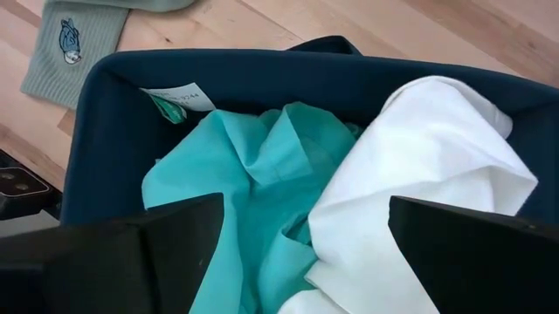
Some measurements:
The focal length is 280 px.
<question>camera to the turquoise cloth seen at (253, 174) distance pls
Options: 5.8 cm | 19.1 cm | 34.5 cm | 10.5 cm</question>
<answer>19.1 cm</answer>
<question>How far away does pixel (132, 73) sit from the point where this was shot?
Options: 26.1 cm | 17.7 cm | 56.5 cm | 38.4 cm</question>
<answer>17.7 cm</answer>
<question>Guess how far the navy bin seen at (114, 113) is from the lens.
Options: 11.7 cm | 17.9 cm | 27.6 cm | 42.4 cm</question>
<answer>17.9 cm</answer>
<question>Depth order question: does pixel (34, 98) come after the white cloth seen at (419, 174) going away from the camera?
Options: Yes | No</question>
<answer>Yes</answer>
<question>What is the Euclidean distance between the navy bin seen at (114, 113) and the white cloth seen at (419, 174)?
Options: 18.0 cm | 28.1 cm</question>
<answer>18.0 cm</answer>
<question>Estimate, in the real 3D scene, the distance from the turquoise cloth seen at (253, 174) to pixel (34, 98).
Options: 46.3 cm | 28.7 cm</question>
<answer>28.7 cm</answer>
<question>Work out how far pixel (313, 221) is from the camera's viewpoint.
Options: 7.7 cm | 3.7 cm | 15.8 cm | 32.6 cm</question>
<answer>15.8 cm</answer>
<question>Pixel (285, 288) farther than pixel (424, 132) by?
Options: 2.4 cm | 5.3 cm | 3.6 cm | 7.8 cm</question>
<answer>3.6 cm</answer>
